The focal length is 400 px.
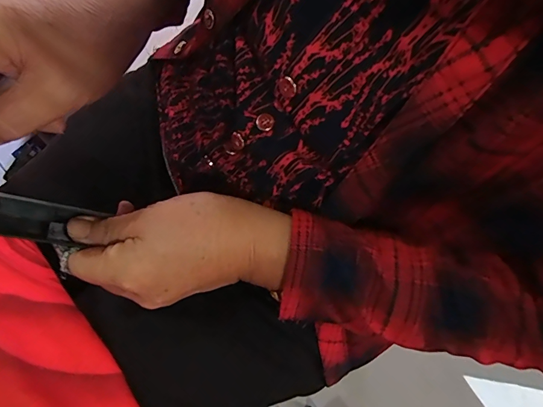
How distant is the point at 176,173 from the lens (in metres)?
0.345

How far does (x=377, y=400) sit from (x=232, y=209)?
0.670m

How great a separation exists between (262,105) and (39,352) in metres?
0.243

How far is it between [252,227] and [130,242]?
0.246 feet

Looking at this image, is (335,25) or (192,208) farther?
(192,208)

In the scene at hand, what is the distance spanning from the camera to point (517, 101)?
152 millimetres

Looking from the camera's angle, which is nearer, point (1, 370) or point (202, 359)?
point (1, 370)

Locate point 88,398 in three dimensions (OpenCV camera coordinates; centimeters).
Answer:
(-13.7, 14.6, 28.6)

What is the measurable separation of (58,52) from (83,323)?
0.708 feet

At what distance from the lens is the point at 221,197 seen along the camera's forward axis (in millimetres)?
253

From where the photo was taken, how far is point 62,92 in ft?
0.605

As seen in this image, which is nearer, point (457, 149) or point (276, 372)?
point (457, 149)

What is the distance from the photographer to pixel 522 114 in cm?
14.8

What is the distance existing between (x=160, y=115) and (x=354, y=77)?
21.0 cm

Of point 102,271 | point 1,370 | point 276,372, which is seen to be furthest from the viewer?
point 276,372

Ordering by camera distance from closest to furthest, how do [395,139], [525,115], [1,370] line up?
[525,115] < [395,139] < [1,370]

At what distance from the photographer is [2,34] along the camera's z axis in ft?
0.530

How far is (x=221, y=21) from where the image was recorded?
25.8 cm

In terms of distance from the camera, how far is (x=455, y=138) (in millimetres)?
176

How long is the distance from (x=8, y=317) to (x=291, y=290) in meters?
0.209

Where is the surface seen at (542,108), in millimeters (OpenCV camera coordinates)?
(90, -32, 143)

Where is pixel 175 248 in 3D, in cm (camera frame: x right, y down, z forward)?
(-5.7, 2.7, 23.0)

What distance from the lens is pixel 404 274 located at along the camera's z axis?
24.6 centimetres
